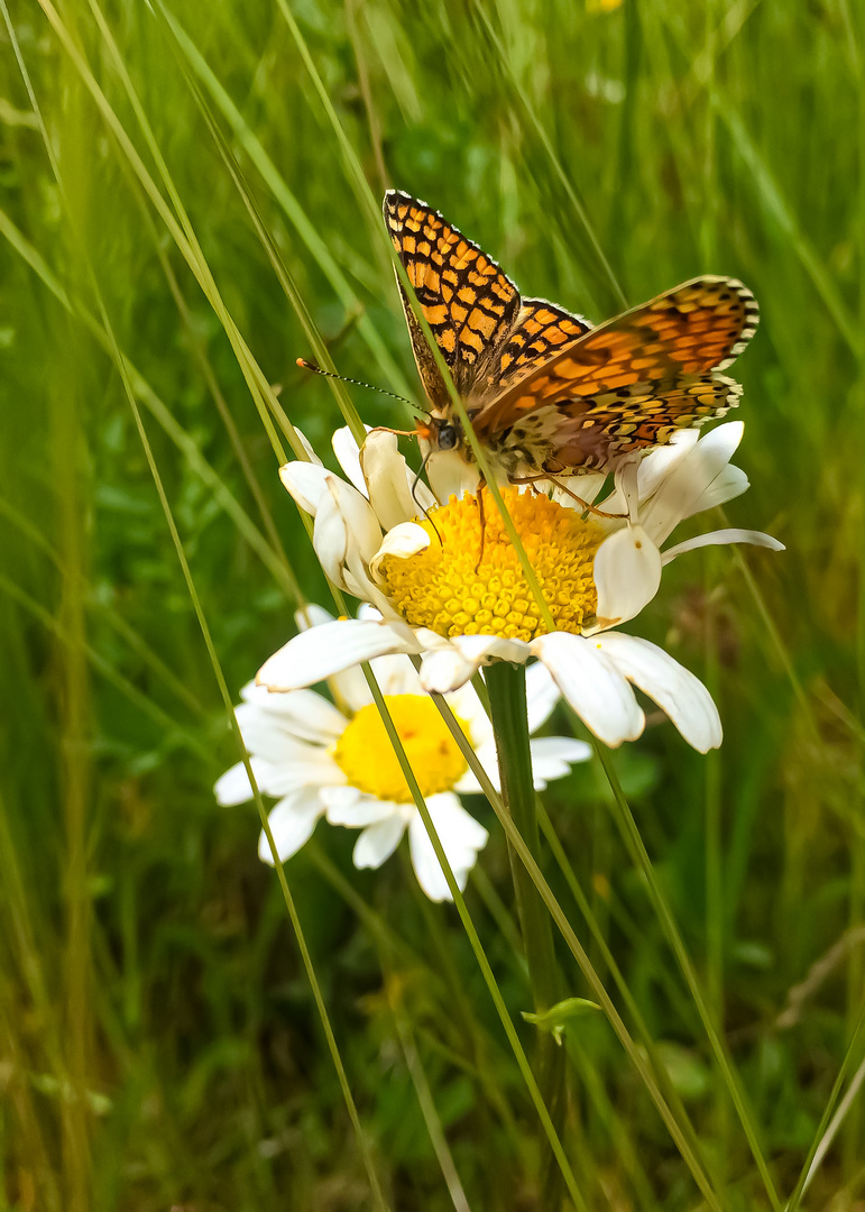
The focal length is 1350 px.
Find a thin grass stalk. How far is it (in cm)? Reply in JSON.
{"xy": [229, 713], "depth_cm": 8.0}
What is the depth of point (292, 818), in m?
0.118
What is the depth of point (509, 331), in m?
0.107
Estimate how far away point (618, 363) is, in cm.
9.0
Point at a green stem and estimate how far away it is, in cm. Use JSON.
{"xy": [524, 884], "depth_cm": 8.3}
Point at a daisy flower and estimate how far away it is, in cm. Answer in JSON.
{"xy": [487, 581], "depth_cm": 9.0}
